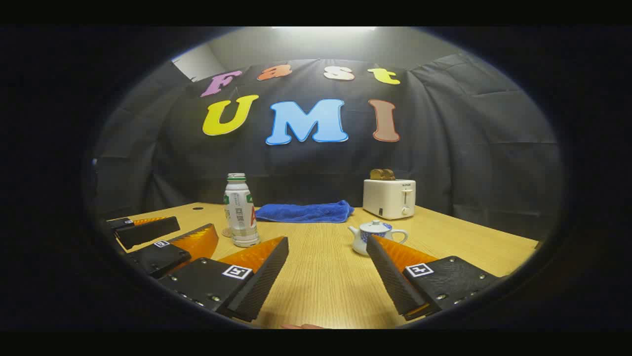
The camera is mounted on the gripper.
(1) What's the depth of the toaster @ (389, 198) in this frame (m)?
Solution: Approximately 0.459 metres.
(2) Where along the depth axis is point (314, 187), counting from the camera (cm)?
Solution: Approximately 64.8 centimetres.
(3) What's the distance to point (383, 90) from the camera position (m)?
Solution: Approximately 0.587 metres.
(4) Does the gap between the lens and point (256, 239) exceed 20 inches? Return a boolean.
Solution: False
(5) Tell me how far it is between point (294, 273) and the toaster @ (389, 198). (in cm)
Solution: Approximately 39.9 centimetres.
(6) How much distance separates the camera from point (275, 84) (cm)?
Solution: Approximately 58.6 centimetres.
